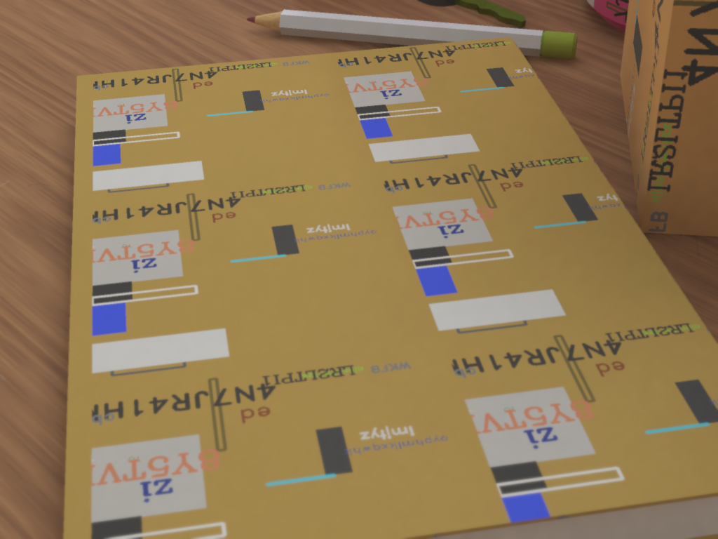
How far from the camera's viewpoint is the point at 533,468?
0.765 ft

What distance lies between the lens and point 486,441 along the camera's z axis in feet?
0.785

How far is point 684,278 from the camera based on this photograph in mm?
309

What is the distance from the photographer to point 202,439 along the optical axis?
9.49 inches

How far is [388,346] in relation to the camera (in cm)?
26.4

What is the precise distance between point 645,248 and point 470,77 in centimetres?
10.0

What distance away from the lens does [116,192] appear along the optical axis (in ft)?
1.045

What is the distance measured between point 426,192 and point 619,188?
6.4cm

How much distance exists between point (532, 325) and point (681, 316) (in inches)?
1.34

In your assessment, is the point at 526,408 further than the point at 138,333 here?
No

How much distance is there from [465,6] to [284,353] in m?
0.227

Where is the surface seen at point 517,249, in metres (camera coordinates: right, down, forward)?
(0.038, -0.005, 0.294)

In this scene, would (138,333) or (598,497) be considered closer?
(598,497)

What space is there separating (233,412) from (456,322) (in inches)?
2.20

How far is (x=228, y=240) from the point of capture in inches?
11.78

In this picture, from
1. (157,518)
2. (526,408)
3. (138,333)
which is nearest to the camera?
(157,518)

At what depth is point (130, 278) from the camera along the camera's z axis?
0.286 metres

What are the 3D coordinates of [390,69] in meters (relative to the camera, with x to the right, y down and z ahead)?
(0.010, -0.062, 0.376)

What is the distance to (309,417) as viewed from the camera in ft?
0.807

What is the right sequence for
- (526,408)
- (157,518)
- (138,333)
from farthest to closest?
(138,333), (526,408), (157,518)

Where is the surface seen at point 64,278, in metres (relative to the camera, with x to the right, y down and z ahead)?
(-0.076, 0.002, 0.313)

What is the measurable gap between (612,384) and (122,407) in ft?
0.334

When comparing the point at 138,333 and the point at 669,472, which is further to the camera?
the point at 138,333
